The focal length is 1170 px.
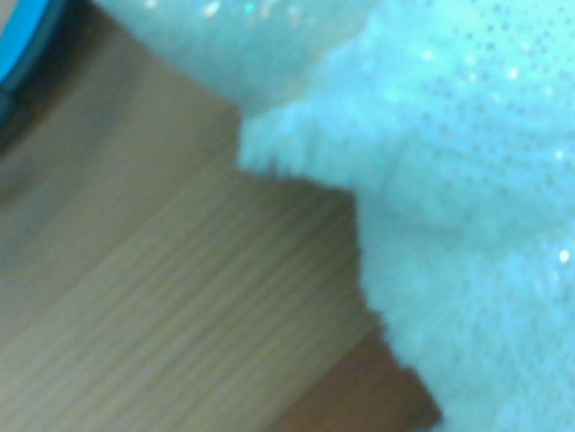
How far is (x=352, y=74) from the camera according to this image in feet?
0.544

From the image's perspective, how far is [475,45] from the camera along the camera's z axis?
16.3 centimetres

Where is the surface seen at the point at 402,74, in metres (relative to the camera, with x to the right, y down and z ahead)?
(0.016, -0.020, 0.164)

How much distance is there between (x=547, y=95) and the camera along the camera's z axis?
0.162 metres

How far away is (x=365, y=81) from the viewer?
165mm

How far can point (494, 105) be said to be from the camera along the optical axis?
16.3cm

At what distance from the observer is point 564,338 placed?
175mm

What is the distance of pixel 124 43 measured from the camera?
0.244 metres

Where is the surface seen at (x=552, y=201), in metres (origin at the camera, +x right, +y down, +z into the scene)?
(0.038, -0.002, 0.167)

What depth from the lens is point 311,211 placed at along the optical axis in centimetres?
24.9

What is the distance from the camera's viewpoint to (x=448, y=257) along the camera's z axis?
176 millimetres

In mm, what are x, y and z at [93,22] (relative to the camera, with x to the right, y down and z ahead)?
(-40, -40, 243)
